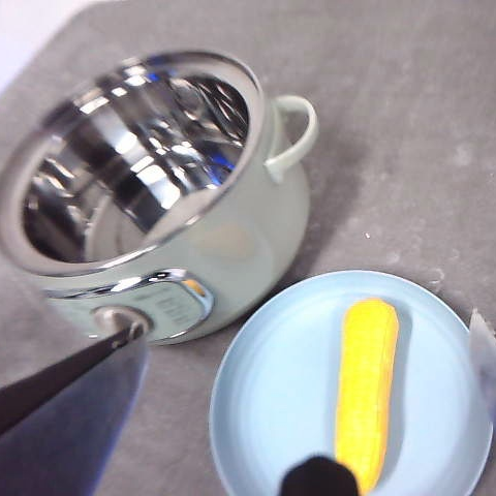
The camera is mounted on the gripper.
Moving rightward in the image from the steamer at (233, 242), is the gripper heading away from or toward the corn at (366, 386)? toward
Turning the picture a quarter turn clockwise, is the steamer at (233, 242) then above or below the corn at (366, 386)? above
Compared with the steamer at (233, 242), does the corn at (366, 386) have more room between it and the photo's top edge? yes
